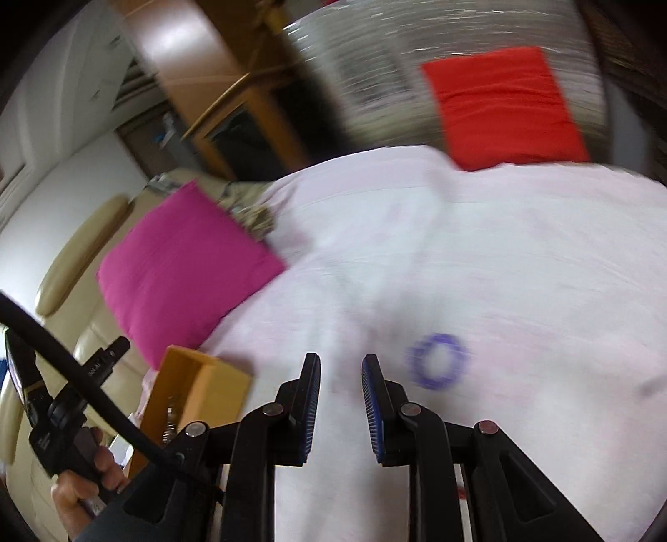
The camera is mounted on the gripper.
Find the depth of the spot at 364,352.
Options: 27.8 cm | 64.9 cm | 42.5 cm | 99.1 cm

27.8 cm

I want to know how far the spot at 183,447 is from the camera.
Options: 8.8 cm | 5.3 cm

5.3 cm

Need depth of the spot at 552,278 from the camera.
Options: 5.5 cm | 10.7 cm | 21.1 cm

21.1 cm

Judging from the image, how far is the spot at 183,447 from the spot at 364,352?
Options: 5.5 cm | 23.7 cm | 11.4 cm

23.7 cm

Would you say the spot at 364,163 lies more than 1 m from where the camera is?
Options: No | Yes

No

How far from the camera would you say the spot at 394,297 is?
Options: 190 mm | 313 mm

313 mm

